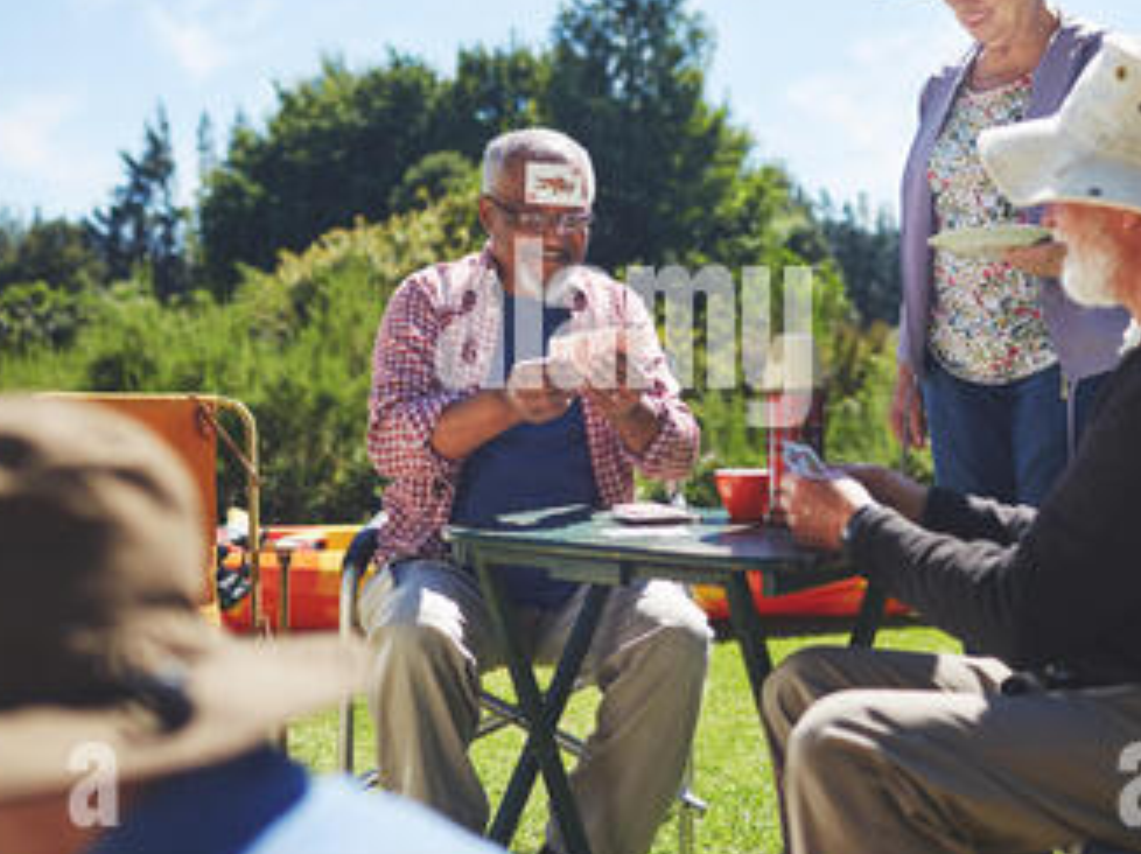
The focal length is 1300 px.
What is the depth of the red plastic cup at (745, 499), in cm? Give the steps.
Edges: (714, 484), (770, 484)
Real size ≈ 12.1 cm
Size in the image = 770 - 714 = 56 px
Depth = focal length * real size / size in the image = 1300 * 12.1 / 56 = 280.9 cm
